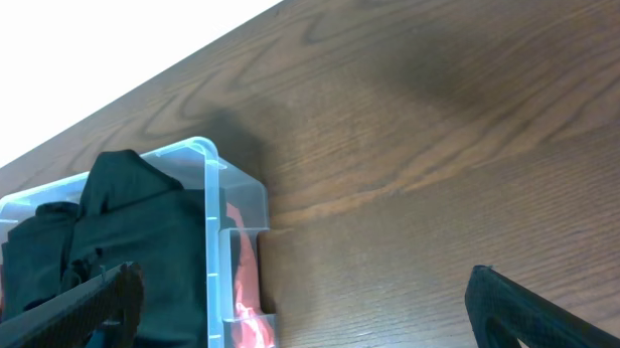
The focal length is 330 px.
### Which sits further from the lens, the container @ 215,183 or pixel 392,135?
Pixel 392,135.

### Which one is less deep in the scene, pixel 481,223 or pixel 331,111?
Pixel 481,223.

